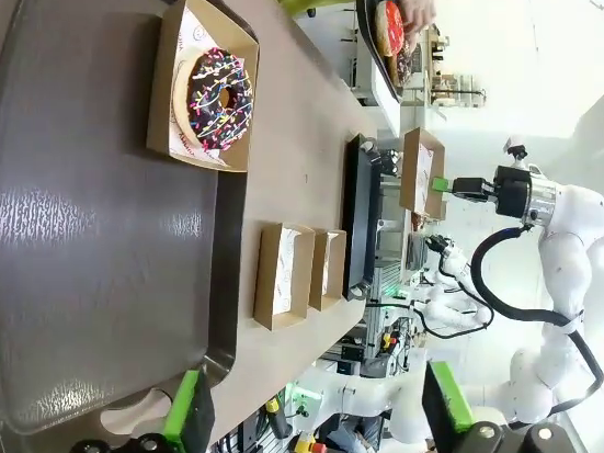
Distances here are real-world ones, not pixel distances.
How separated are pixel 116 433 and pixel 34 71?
27.9cm

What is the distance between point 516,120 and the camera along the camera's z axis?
4.032m

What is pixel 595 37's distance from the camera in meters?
3.277

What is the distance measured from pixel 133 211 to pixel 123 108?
0.083 meters

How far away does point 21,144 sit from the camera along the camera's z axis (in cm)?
20.1

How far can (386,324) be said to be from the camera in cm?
258.9

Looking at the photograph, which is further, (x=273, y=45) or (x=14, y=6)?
(x=273, y=45)

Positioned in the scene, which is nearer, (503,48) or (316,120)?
(316,120)

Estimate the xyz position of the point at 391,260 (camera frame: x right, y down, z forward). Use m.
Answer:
(0.616, 0.231, 2.667)

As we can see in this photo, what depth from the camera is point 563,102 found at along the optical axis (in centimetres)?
376.0

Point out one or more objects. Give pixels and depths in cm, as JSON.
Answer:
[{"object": "brown tray", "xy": [82, 252], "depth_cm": 25.6}, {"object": "drizzled donut", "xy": [221, 94], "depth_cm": 35.5}]

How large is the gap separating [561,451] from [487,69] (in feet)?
16.284

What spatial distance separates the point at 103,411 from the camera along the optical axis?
0.268 meters

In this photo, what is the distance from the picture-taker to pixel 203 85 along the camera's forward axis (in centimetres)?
31.5

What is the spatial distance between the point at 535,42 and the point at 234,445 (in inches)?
197.93

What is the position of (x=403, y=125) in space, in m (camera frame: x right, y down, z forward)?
(1.051, -1.054, 3.943)

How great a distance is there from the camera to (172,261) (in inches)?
13.90
